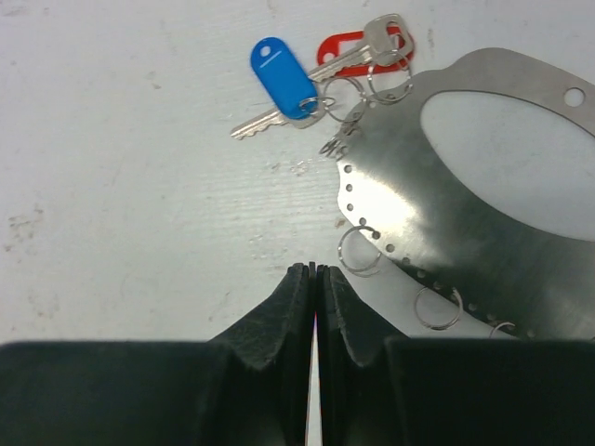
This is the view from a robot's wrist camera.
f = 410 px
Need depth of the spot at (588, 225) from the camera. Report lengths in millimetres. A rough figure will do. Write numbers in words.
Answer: One hundred seventy-six millimetres
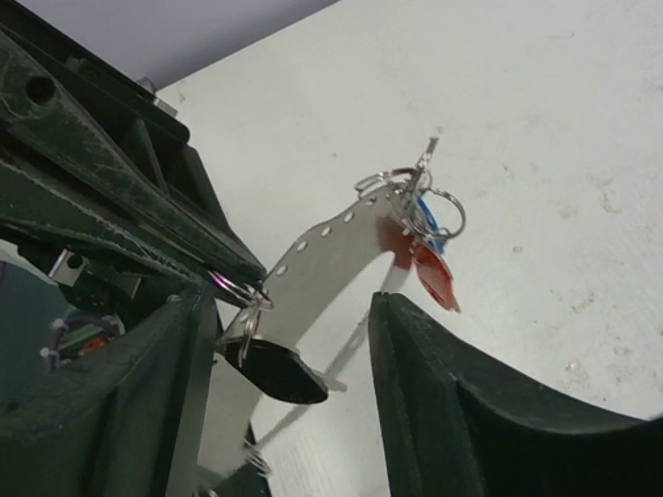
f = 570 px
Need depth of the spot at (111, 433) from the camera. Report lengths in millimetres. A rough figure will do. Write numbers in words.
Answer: Seventy-one millimetres
